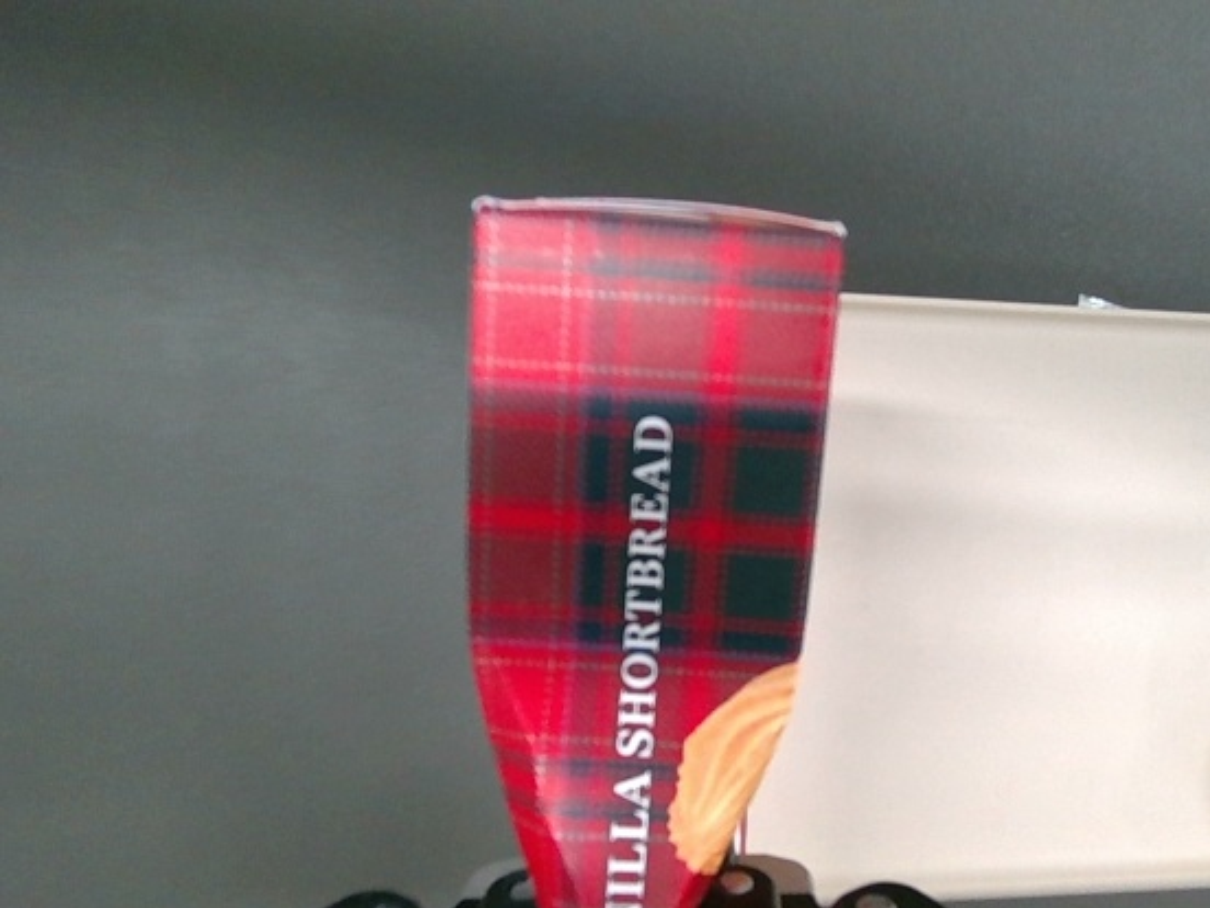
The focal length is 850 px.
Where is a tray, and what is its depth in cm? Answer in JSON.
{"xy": [1053, 593], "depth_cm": 37.7}
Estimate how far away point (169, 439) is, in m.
0.32
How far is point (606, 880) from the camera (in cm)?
9.8
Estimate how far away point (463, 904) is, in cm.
12.0
